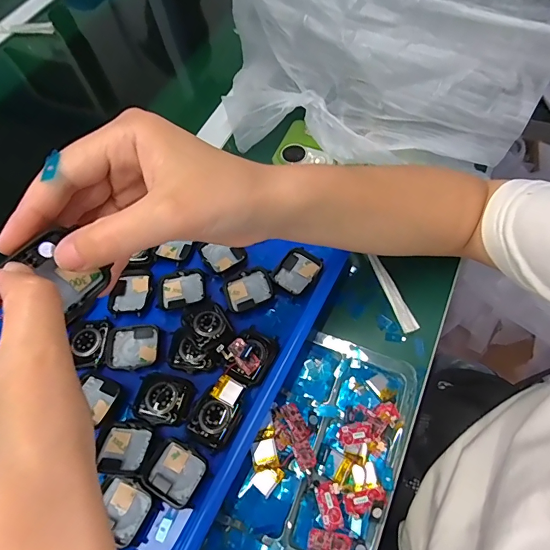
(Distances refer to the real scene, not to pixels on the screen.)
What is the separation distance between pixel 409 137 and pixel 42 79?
210.2cm

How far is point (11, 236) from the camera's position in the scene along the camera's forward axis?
180 mm

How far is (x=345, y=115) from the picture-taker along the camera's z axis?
1.451 ft

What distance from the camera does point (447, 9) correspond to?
0.345m

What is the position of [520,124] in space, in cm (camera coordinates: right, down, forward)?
(22.8, -14.0, 35.9)

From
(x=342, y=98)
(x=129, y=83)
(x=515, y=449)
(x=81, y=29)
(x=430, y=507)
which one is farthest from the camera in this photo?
(x=129, y=83)

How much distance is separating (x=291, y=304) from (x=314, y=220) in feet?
0.418

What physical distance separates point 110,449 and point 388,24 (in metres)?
0.441

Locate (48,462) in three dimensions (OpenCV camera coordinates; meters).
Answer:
(-0.071, 0.059, 0.133)

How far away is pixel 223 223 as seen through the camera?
0.653 ft

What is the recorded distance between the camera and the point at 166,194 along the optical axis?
7.27 inches

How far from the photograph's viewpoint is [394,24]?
0.375 metres

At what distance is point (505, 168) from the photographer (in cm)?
83.4

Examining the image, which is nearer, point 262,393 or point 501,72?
point 262,393

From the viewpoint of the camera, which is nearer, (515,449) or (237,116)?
(515,449)

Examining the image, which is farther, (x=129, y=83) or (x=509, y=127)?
(x=129, y=83)

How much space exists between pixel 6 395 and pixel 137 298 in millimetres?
230

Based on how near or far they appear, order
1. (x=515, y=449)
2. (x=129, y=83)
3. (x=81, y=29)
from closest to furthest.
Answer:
(x=515, y=449) < (x=81, y=29) < (x=129, y=83)

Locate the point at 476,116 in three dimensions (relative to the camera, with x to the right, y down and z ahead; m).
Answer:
(0.195, -0.152, 0.375)

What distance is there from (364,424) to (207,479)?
12.0 cm

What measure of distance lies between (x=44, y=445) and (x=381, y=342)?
271mm

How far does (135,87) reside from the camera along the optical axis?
1.608 metres

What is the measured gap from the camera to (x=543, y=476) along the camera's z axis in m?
0.246
